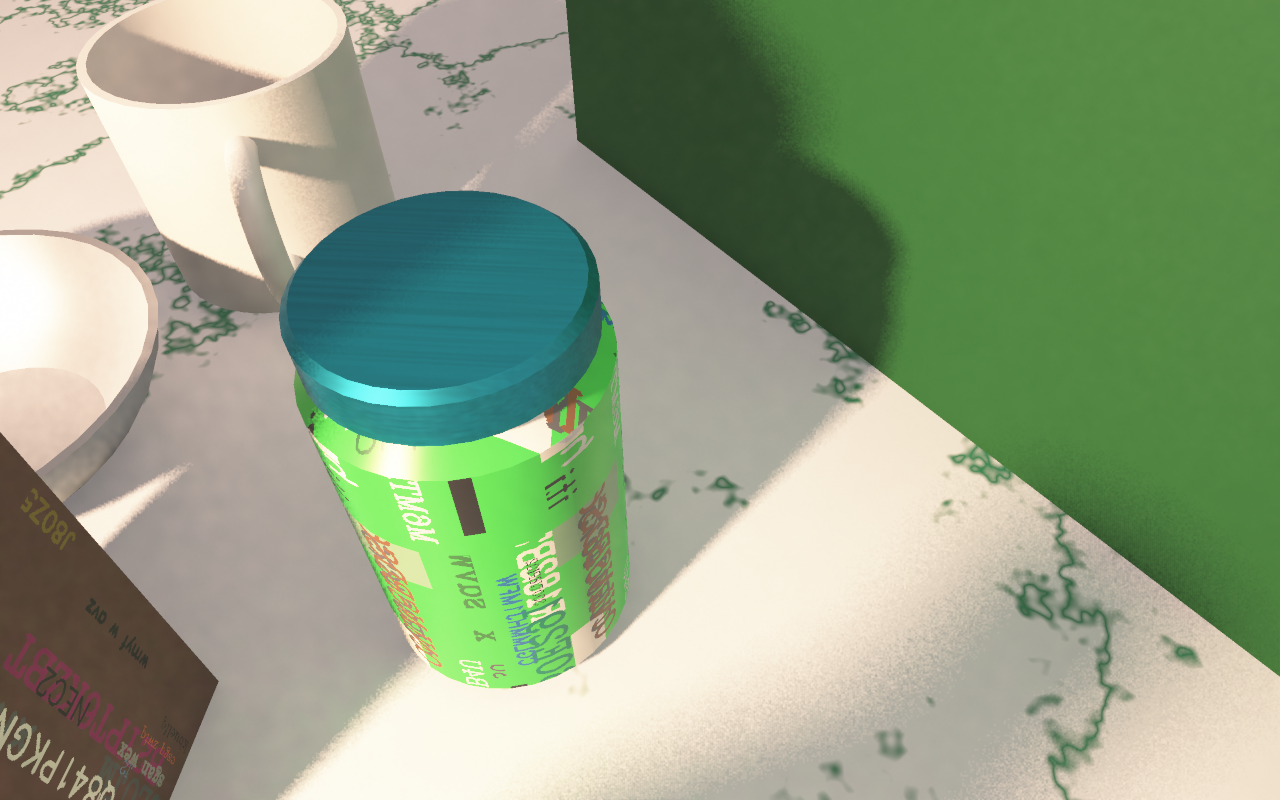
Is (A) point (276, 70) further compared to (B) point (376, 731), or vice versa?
(A) point (276, 70)

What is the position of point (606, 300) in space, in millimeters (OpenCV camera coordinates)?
(-13, -38, 342)

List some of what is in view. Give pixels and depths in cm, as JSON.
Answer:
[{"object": "jar", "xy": [470, 426], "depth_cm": 16.0}]

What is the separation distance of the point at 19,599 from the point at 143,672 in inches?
1.87

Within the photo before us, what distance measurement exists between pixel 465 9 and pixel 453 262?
384 mm

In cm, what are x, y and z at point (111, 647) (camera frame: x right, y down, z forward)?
(-11.6, 5.5, 19.8)

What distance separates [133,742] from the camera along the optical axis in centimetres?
20.8

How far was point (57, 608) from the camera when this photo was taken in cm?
18.1

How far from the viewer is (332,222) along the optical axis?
12.86 inches

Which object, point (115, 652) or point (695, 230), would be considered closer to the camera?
point (115, 652)

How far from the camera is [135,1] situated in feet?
1.703

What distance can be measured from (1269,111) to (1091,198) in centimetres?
4.4

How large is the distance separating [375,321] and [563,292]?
0.035 meters

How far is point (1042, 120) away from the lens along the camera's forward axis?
21.8 cm

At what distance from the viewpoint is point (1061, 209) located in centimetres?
22.5

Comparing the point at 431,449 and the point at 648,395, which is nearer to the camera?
the point at 431,449

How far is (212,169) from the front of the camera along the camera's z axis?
294mm

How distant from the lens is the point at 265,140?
11.51 inches
